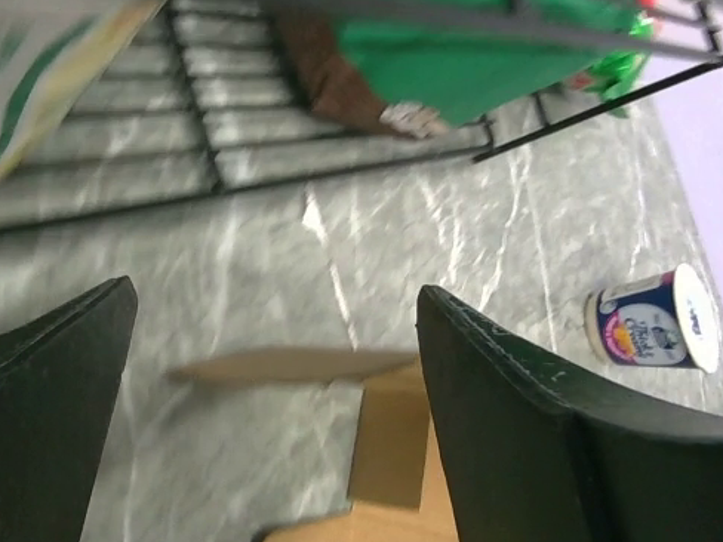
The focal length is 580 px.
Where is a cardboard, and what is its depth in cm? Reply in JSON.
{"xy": [397, 527], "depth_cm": 25.3}
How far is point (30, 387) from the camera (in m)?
0.094
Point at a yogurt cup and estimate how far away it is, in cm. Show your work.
Pixel: (655, 320)
Edge pixels: (585, 318), (716, 318)
Size in pixels = 716 - 585 = 131 px
Real size: about 8.9 cm
Distance from the camera = focal length * real size / size in pixels = 580 * 8.9 / 131 = 39.4 cm
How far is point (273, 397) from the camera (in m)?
0.228
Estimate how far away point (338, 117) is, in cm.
25.8
